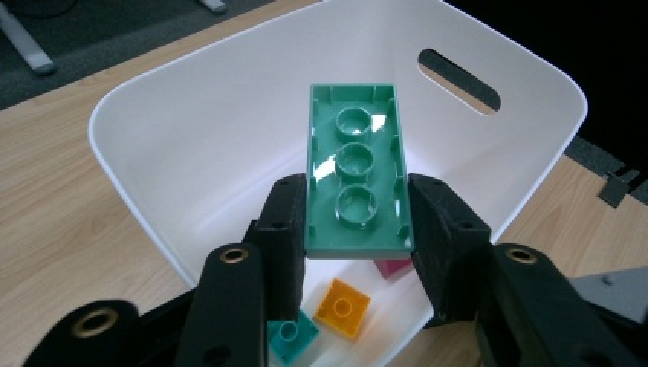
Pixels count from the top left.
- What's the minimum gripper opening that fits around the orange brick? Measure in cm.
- 3.1 centimetres
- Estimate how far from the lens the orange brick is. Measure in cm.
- 24.5 centimetres
